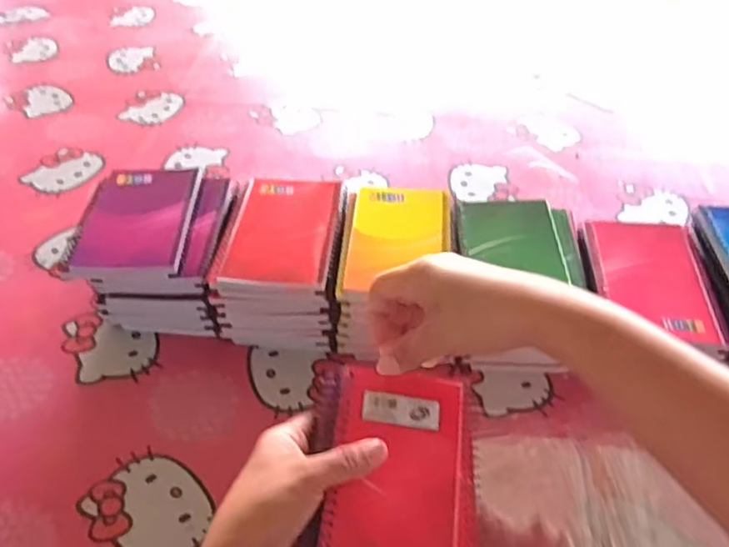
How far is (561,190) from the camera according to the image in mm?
695

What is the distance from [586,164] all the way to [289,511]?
538mm

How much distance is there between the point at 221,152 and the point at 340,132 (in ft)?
0.470

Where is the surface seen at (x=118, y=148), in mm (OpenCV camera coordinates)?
(-284, -144, 737)

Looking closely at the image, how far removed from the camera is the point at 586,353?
330 mm

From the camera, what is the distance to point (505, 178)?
0.707 meters

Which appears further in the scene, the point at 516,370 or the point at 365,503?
the point at 516,370

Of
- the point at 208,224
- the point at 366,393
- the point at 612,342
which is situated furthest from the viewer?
the point at 208,224

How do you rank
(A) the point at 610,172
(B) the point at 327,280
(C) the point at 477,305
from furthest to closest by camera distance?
(A) the point at 610,172, (B) the point at 327,280, (C) the point at 477,305

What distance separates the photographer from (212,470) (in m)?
0.449

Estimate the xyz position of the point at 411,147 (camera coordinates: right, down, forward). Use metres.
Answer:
(0.056, -0.148, 0.748)

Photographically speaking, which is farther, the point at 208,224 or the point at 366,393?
the point at 208,224

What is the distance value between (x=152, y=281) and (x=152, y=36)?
1.967ft

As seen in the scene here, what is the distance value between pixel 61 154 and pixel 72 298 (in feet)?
0.790

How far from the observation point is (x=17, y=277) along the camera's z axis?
58.4cm

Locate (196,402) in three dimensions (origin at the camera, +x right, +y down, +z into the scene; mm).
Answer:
(-130, 99, 493)

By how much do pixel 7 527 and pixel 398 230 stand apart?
34.7cm

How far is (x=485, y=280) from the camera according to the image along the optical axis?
35.5 cm

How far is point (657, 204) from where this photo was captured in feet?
2.213

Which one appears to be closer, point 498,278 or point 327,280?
point 498,278

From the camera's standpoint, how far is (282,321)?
511 mm

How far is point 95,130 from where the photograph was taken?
76.3 cm

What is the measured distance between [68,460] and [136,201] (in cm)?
21.5
